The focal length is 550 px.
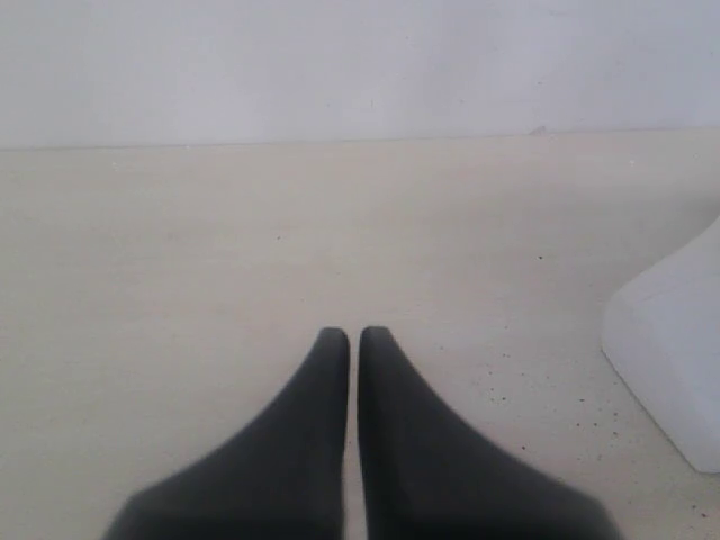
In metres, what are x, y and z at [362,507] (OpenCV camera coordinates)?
(0.003, 0.132, 0.281)

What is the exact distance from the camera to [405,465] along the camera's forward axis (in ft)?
0.215

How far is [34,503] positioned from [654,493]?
0.313 metres

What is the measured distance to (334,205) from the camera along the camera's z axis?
0.540 metres

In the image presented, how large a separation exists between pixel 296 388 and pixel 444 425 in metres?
0.025

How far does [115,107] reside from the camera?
2.114 feet

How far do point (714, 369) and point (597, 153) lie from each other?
0.413 metres

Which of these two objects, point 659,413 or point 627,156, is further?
point 627,156

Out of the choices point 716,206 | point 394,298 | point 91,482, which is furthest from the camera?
point 716,206

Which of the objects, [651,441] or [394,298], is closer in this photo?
[651,441]

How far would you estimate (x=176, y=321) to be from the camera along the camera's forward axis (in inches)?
15.75

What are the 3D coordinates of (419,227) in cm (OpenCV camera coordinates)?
(5.7, -1.6, 50.0)

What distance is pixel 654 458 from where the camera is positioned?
0.973 ft

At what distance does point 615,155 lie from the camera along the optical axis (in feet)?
2.102

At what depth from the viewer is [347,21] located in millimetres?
613

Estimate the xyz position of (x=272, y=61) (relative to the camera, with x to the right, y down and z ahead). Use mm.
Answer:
(-94, -208, 630)

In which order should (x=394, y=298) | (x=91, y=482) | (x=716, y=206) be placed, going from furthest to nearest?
(x=716, y=206) > (x=394, y=298) > (x=91, y=482)

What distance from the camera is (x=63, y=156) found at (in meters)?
0.647

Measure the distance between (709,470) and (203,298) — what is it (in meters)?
0.334

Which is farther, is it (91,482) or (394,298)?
(394,298)

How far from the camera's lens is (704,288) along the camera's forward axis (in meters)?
0.320

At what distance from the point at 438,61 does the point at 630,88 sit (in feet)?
0.817

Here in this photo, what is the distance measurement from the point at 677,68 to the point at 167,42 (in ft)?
1.975
